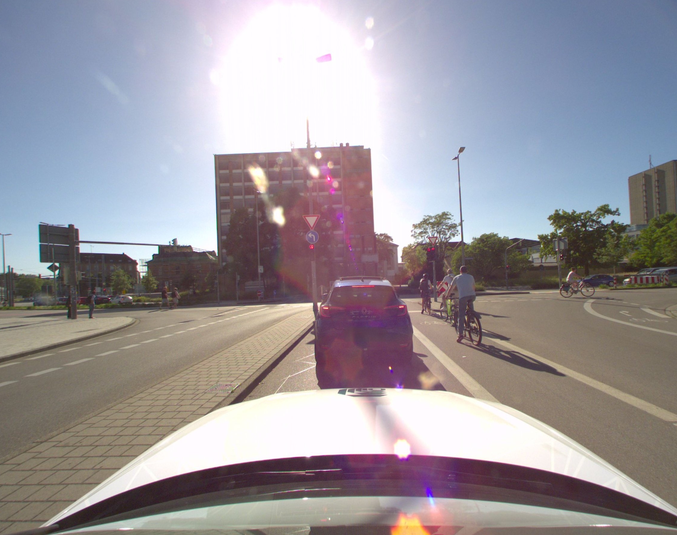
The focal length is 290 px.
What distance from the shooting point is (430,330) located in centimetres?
830

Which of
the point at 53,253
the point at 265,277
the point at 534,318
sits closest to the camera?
the point at 534,318

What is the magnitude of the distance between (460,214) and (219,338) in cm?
2267

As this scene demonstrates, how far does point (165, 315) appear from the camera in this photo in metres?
18.9

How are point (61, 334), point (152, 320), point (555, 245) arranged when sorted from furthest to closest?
point (555, 245) → point (152, 320) → point (61, 334)

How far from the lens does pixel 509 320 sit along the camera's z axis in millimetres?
9601

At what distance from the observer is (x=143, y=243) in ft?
82.3

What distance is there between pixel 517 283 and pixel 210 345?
45345 millimetres

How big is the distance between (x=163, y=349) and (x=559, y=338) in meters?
9.68

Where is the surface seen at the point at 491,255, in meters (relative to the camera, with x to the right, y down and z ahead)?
(21.55, -1.60, 39.52)

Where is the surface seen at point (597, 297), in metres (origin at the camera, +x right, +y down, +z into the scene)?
(13.74, 1.59, 14.48)

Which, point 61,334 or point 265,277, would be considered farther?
point 265,277

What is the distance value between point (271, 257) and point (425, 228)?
3780cm

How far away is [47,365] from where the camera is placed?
671 cm

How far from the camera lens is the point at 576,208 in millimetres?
42208

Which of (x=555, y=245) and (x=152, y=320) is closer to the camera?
(x=152, y=320)

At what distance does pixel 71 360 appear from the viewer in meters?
7.03

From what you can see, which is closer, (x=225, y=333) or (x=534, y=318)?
(x=225, y=333)

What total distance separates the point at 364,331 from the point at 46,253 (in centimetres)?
2404

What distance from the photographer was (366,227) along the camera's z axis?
263 ft

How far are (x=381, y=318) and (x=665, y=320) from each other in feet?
33.5

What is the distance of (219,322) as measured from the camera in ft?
41.6

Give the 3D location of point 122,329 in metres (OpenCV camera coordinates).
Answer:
(-9.19, 2.64, 13.03)
